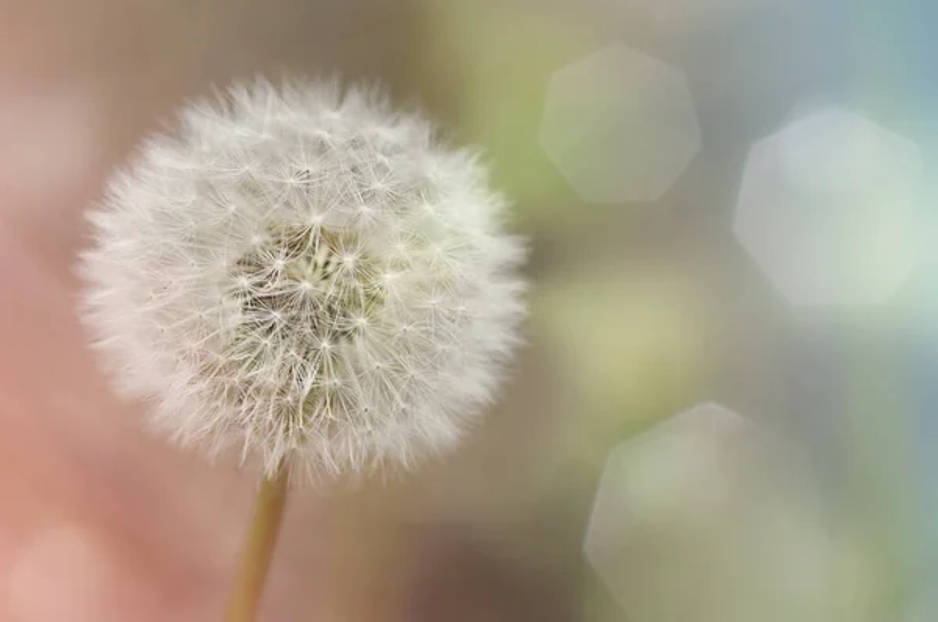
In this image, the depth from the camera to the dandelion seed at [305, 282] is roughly 12 cm.
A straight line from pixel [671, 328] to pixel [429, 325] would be 3 cm long.
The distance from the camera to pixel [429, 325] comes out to 12 cm.
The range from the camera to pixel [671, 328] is 14 cm.
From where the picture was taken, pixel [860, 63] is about 14 cm away.
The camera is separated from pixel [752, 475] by 13 cm.
